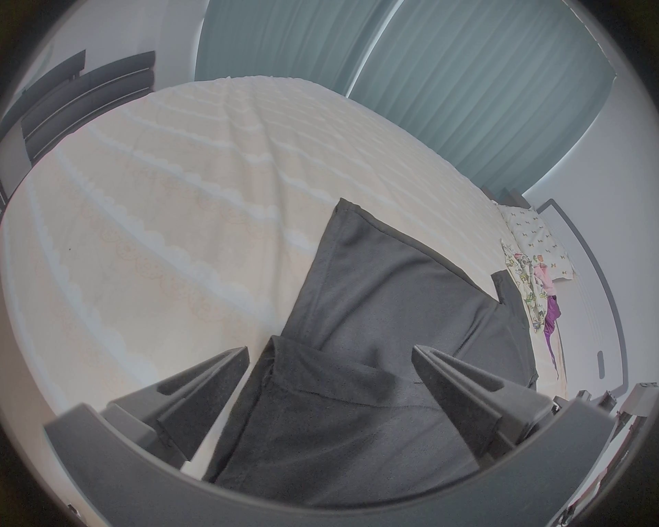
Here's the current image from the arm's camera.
(1) what is distance of the spot at (304, 197) to the camera
In inches, please. Answer in JSON.
Solution: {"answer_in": 7.7}
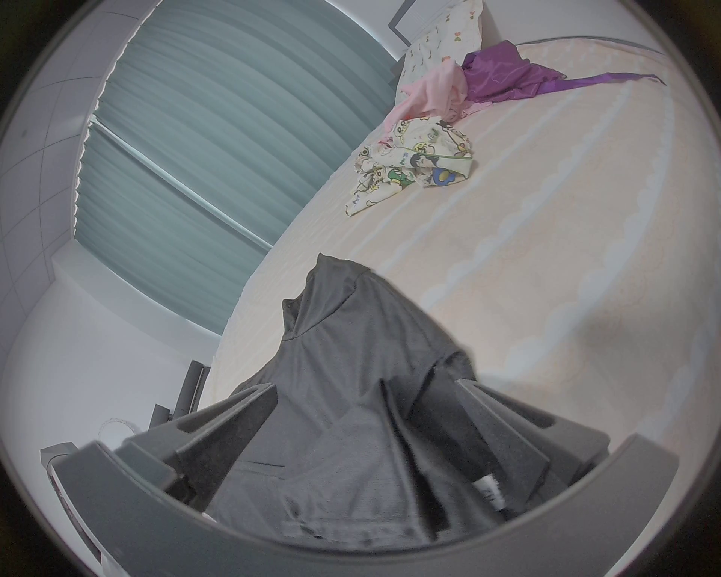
(2) what is distance of the spot at (442, 345) to the camera
In inches, please. Answer in JSON.
Solution: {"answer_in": 4.5}
